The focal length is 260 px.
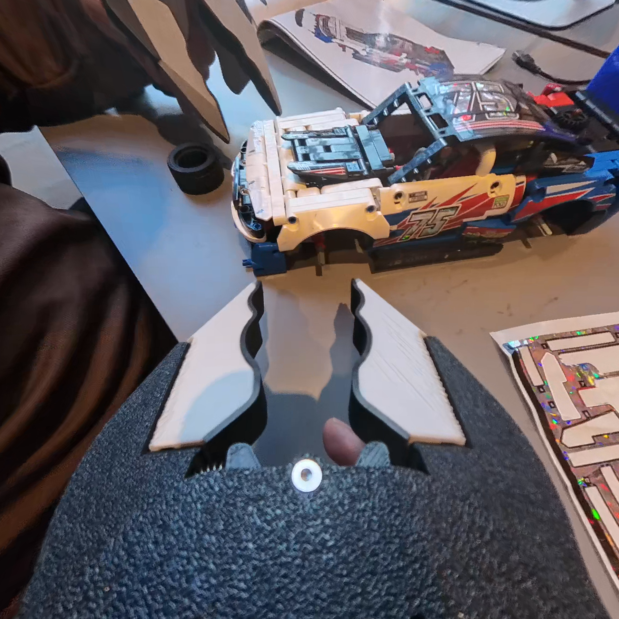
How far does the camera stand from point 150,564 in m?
0.041

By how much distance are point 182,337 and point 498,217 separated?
0.769 feet

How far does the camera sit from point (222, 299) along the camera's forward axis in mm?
189

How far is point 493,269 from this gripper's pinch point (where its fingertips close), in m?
0.145

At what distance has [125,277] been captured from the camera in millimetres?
228

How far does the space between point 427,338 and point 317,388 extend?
0.085m

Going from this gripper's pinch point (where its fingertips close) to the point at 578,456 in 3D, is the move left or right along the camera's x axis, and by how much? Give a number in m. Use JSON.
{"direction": "right", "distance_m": 0.144}

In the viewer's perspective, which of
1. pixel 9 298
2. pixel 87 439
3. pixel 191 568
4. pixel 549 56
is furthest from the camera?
pixel 549 56

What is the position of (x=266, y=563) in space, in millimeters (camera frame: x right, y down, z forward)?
(-7, 40, 41)

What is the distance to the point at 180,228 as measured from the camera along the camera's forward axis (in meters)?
0.219

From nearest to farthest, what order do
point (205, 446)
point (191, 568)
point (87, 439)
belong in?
1. point (191, 568)
2. point (205, 446)
3. point (87, 439)

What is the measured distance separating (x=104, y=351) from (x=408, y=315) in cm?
22.2

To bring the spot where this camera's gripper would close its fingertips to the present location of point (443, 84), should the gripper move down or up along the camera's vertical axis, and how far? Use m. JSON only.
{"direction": "up", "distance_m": 0.136}

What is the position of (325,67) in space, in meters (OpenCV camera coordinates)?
(0.018, -0.280, 0.300)

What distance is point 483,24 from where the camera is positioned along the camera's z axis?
0.371 metres

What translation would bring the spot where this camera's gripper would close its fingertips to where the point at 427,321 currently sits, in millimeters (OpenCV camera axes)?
(81, 22, 25)

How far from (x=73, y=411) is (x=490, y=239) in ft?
1.024

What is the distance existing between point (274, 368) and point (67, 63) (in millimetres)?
366

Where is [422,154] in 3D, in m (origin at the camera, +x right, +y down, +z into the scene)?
(0.068, -0.093, 0.156)

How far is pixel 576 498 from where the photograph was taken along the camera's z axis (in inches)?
5.16

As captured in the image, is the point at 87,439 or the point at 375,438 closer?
the point at 375,438

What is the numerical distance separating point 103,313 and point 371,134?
241 millimetres

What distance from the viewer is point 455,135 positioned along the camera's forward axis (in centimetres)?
14.9

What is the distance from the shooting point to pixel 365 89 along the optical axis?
11.67 inches

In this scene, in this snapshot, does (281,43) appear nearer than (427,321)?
No

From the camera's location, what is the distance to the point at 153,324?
0.748 ft

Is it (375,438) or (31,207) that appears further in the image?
(31,207)
